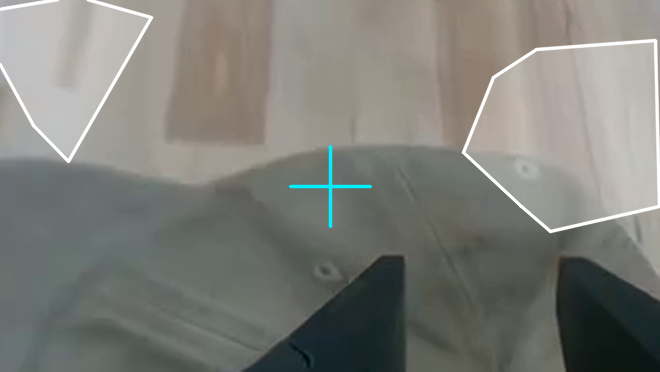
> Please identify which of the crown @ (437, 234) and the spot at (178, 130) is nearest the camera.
The crown @ (437, 234).
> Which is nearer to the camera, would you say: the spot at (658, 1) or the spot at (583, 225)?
The spot at (583, 225).
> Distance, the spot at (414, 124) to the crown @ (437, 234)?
~156 mm.
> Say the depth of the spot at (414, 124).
~338 mm.
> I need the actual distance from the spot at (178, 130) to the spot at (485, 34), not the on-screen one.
~170 mm.
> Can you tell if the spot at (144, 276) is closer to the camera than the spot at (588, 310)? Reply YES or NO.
NO.
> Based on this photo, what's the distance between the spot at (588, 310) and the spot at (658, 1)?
~361 mm.
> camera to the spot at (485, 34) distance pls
~365 mm.
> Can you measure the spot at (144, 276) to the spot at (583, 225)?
~120 mm.
